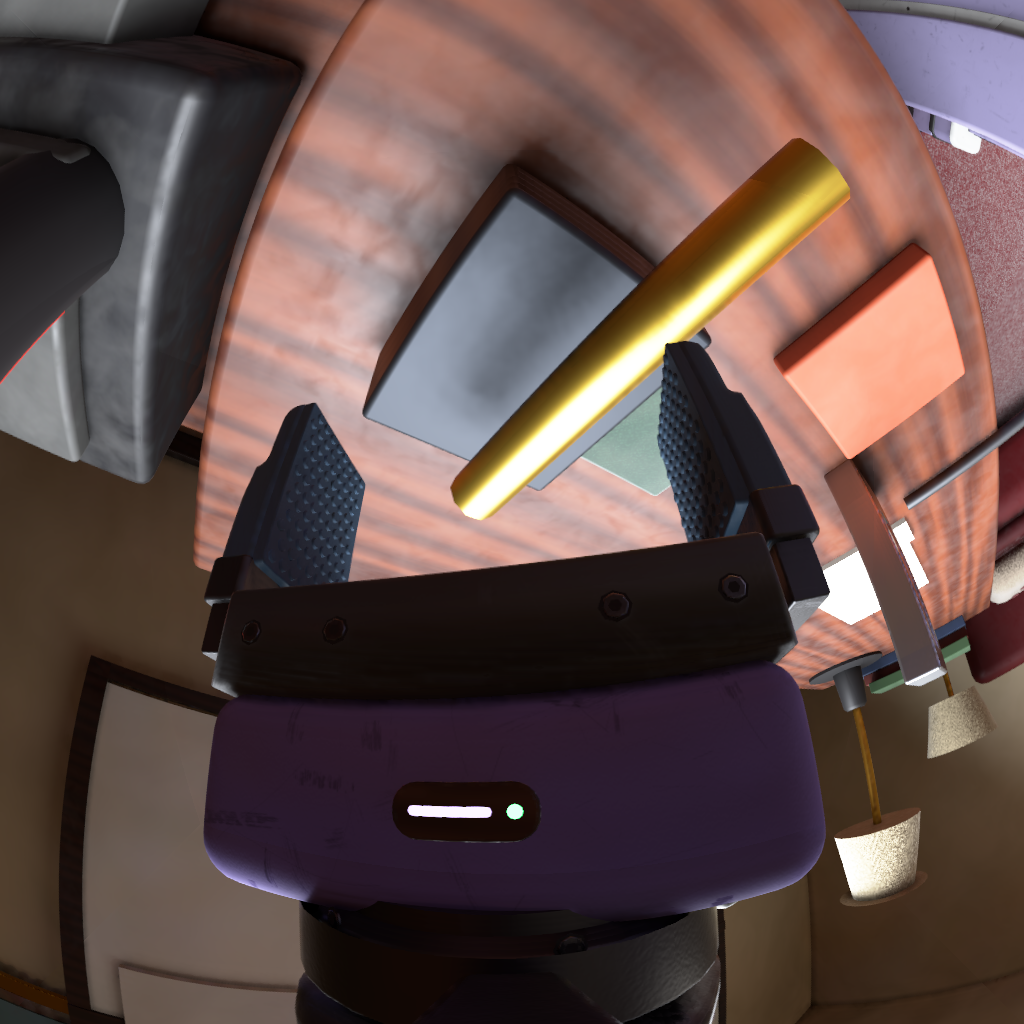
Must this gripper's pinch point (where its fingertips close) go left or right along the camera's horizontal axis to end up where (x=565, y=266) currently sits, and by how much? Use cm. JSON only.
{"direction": "right", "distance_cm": 2.6}

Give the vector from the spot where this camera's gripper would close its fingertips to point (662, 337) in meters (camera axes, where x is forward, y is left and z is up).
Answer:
(0.009, -0.054, 0.030)

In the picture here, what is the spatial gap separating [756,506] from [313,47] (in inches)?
15.37

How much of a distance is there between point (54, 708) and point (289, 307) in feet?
4.189

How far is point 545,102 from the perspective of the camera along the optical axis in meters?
0.150

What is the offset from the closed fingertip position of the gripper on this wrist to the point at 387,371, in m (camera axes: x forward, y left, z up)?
(0.079, 0.055, 0.041)

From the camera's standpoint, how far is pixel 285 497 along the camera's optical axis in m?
0.100

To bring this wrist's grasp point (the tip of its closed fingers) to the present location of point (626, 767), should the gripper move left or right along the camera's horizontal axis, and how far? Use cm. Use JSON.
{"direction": "right", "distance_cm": 1.9}

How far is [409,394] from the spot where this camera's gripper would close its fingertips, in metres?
0.106

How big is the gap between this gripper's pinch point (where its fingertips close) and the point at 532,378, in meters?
0.094

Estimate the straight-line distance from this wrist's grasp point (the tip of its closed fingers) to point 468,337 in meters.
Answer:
0.084

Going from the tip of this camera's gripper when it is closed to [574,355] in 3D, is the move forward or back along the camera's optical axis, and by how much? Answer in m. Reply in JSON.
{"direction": "forward", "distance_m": 0.029}

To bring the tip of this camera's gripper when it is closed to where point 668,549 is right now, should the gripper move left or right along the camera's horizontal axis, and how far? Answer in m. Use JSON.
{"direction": "right", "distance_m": 0.028}

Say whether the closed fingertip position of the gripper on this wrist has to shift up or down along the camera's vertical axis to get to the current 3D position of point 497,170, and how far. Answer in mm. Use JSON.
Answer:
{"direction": "up", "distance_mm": 137}

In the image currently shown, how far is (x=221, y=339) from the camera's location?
0.804 feet

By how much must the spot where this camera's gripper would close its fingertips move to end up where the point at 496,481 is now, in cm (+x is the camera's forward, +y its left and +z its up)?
(6.6, 0.2, -1.4)

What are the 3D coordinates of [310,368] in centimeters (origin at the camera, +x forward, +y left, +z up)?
(26.8, 13.0, 9.2)

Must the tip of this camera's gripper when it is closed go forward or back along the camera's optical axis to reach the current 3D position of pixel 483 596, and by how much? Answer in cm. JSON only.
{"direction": "back", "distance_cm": 6.1}

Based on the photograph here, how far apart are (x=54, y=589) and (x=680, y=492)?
58.55 inches

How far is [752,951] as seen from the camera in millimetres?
1413
